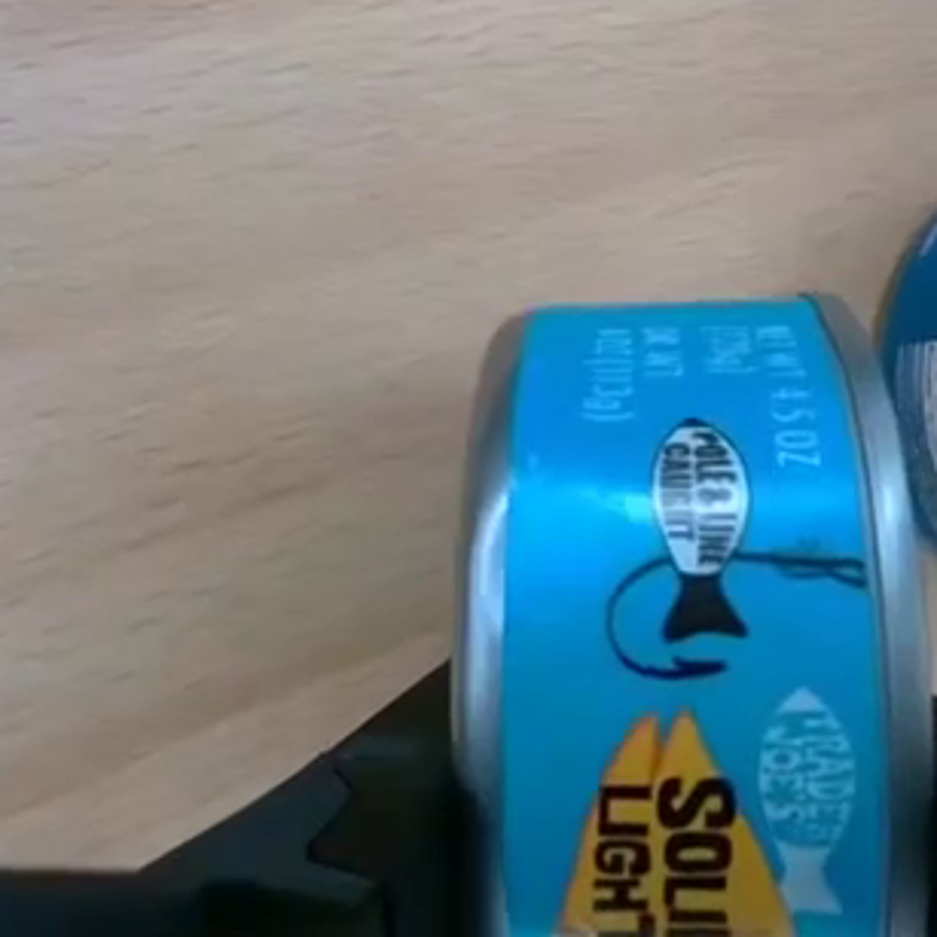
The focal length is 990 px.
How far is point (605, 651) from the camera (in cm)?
7.3
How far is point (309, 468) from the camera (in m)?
0.132
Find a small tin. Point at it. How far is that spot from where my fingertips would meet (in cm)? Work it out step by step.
Where the fingertips would meet: pixel (650, 691), depth ≈ 11.0 cm
Small tin: pixel (694, 651), depth ≈ 7.2 cm
Ahead = object depth - fingertip depth = 7.2 - 11.0 = -3.8 cm
Right of the fingertips ≈ 0.0 cm
Down from the fingertips ≈ -0.9 cm
Distance = √(ahead² + right² + down²) = √((-3.8)² + 0.0² + (-0.9)²) = 3.9 cm
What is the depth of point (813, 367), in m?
0.084
